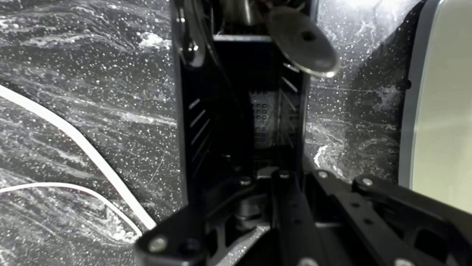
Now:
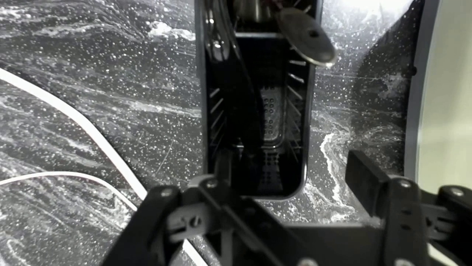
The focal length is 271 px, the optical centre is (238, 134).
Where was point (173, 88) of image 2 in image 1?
[165, 100]
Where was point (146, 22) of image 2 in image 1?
[137, 33]
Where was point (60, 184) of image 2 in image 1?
[51, 195]
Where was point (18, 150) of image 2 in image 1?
[7, 161]
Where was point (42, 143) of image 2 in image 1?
[32, 154]
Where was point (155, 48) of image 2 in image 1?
[146, 60]
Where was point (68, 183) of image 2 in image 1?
[59, 194]
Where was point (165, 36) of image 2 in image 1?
[156, 47]
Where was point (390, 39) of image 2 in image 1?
[384, 51]
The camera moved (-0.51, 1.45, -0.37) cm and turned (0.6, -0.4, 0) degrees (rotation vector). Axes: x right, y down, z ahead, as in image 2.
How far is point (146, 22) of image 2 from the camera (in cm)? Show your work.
Match in image 1: (137, 33)
Lens distortion: small
Corrected for the turn = (137, 33) rotated by (-0.6, 0.4, 0) degrees = (140, 36)
Parallax in y = 36 - 22 = 14 px
Pixels from centre = 36 - 134 = -98 px
Depth = (focal length * move down - pixels from centre * move ahead) / parallax = (271 * 1.45 - (-98) * (-0.37)) / 14 = (392.95 - 36.26) / 14 = 356.69 / 14 = 25.5 cm
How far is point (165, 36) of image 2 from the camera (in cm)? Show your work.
Match in image 1: (156, 47)
Lens distortion: small
Corrected for the turn = (156, 47) rotated by (-0.6, 0.4, 0) degrees = (158, 50)
Parallax in y = 50 - 36 = 14 px
Pixels from centre = 50 - 134 = -84 px
Depth = (focal length * move down - pixels from centre * move ahead) / parallax = (271 * 1.45 - (-84) * (-0.37)) / 14 = (392.95 - 31.08) / 14 = 361.87 / 14 = 25.8 cm
